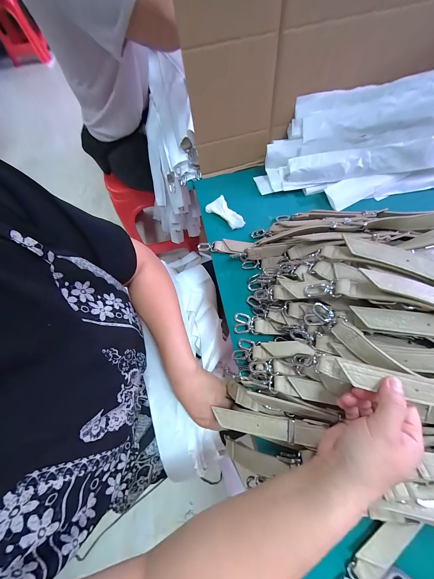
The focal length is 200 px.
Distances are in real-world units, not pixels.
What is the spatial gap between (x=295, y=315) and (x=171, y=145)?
1.778 feet

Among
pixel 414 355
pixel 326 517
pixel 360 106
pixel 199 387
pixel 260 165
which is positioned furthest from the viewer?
pixel 260 165

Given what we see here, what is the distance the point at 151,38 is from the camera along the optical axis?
1.677 ft

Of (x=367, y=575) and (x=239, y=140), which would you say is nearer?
(x=367, y=575)

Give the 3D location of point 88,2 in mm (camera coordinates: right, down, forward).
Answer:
(-262, -587, 410)

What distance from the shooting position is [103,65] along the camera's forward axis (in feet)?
1.667

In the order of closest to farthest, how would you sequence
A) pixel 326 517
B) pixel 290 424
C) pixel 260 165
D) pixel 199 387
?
pixel 326 517 < pixel 290 424 < pixel 199 387 < pixel 260 165

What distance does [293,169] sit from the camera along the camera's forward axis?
0.423 meters

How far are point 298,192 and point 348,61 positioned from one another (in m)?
0.253

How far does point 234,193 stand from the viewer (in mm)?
464

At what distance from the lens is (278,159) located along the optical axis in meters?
0.447

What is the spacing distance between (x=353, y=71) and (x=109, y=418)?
748mm

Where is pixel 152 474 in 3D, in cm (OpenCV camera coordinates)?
(-11.5, 33.1, 35.8)

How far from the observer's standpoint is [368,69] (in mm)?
429

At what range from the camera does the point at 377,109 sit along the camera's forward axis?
38.0 cm

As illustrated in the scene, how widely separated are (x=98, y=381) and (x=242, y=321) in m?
0.224

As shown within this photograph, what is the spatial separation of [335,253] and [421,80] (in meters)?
0.396

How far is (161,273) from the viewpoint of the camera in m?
0.345

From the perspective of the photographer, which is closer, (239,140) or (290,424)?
(290,424)

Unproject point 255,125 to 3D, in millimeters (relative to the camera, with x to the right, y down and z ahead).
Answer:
(81, -347, 425)

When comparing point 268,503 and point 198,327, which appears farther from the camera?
point 198,327

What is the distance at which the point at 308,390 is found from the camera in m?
0.264

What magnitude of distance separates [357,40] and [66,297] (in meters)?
0.638
